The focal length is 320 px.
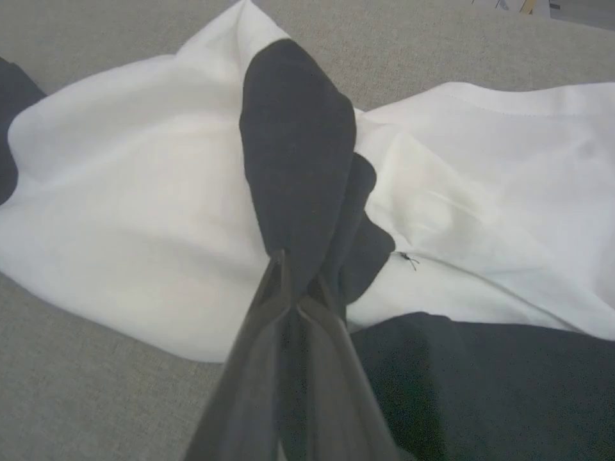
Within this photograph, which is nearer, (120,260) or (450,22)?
(120,260)

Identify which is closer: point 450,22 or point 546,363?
point 546,363

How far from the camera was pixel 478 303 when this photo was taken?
0.537 ft

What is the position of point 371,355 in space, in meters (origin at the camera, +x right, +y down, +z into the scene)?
(0.031, 0.062, 0.158)

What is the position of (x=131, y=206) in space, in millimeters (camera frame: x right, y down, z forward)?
(-102, -14, 174)

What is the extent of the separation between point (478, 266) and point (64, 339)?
8.67 inches

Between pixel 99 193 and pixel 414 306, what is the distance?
7.43 inches

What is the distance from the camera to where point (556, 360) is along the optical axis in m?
0.156

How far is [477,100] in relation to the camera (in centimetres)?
20.7

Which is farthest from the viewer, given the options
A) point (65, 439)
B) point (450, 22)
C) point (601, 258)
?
point (450, 22)

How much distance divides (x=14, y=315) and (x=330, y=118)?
0.209m

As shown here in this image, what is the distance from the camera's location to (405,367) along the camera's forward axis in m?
0.153

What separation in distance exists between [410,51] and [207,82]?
0.158 meters

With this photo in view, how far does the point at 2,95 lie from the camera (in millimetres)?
227

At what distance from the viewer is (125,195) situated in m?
0.177

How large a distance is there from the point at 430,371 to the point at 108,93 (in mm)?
223

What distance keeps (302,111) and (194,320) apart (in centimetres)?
11.9

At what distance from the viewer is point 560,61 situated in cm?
23.8

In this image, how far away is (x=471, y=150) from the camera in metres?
0.193

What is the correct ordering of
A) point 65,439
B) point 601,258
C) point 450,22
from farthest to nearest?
point 450,22 > point 601,258 > point 65,439

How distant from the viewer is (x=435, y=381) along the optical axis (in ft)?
0.482

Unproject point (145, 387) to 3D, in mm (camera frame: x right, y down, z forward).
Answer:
(-81, 79, 150)
